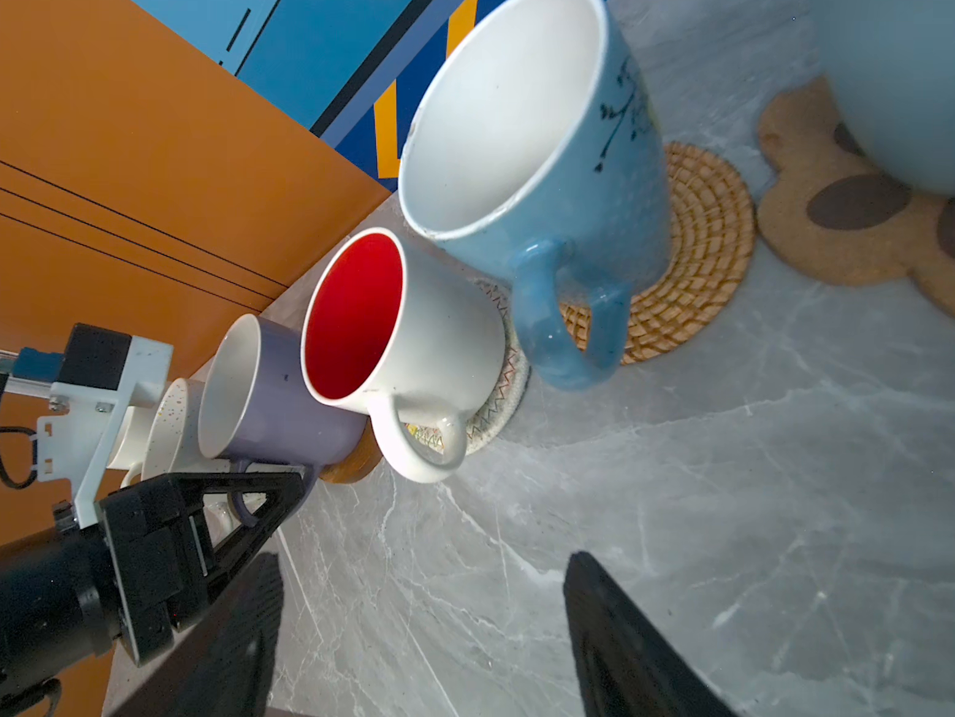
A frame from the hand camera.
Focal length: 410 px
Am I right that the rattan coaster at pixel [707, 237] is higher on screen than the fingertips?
Yep.
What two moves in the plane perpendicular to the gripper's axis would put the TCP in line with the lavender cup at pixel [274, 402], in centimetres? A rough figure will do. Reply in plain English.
The sideways and vertical offset from the gripper's axis to the lavender cup at pixel [274, 402] is 9 cm left and 5 cm down.
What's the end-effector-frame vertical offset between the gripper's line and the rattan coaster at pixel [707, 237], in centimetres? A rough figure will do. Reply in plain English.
In tool coordinates, the vertical delta from the gripper's pointing axis to the rattan coaster at pixel [707, 237] is 4 cm up.
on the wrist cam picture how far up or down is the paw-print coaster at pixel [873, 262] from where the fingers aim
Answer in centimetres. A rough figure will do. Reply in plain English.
Seen from the wrist camera, the paw-print coaster at pixel [873, 262] sits off the gripper axis vertically, at 5 cm up.
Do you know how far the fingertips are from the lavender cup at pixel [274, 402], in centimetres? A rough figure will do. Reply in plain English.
The lavender cup at pixel [274, 402] lies roughly 17 cm from the fingertips.
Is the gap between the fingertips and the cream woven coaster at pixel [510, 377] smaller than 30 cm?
Yep
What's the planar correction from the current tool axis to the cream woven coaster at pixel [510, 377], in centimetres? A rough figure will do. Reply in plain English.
To center the cream woven coaster at pixel [510, 377] on the tool axis, the gripper moves 5 cm right and 3 cm down.
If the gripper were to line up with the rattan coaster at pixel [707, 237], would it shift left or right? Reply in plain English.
To center on the rattan coaster at pixel [707, 237], the arm must translate right.
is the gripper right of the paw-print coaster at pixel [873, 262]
Nope
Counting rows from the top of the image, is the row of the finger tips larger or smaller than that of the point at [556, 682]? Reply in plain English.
The row number is smaller for the finger tips.
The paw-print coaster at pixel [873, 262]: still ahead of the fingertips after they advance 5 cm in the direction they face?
Yep
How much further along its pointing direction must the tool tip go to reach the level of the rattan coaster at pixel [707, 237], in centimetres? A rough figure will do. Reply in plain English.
In the gripper's forward direction, the gap from the tips to the rattan coaster at pixel [707, 237] measures 11 cm.
